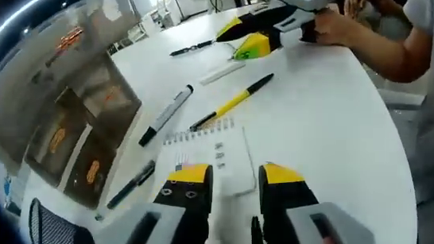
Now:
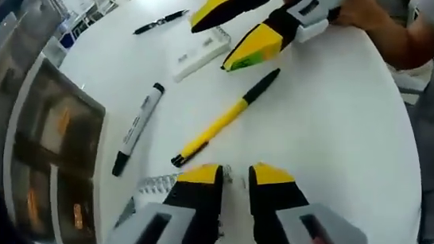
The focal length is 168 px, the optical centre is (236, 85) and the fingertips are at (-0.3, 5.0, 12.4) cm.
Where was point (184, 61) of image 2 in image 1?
[210, 72]
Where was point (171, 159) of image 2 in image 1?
[192, 129]
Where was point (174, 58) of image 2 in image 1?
[202, 70]
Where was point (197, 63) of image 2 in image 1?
[220, 73]
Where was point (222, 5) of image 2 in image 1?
[235, 27]
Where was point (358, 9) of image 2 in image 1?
[332, 26]
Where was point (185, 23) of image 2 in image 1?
[213, 48]
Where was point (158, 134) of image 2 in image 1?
[185, 116]
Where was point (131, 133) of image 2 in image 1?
[163, 114]
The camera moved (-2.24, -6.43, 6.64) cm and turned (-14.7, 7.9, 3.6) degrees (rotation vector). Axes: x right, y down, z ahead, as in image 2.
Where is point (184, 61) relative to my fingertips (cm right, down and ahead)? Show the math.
Match in image 1: (210, 72)
Lens distortion: small
With the camera's turn undone = (210, 72) rotated by (14.7, -7.9, -3.6) degrees = (181, 28)
Disparity in y = 28 - 61 = -33 px
Pixels from centre = 28 - 85 = -57 px
Depth = (focal length * move down - pixels from centre * move ahead) / disparity = (168 * (-6.43) - (-57) * 6.64) / (-33) = (-1080.24 - (-378.48)) / (-33) = -701.76 / (-33) = 21.3 cm
Right of the camera ≈ -6.9 cm
Down from the camera ≈ -3.1 cm
From the fingertips = (right, down, depth) - fingertips = (-6.9, -3.1, 21.3) - (-0.3, 5.0, 12.4) = (-6.6, -8.1, 8.9) cm
Between the fingers? no
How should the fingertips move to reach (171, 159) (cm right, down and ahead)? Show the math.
Match in image 1: (192, 129)
Lens distortion: too large to triangulate
Depth ≈ 14.3 cm
Right of the camera ≈ -6.3 cm
Down from the camera ≈ 7.2 cm
From the fingertips = (right, down, depth) - fingertips = (-6.3, 7.2, 14.3) - (-0.3, 5.0, 12.4) = (-6.0, 2.2, 1.9) cm
Between the fingers? no
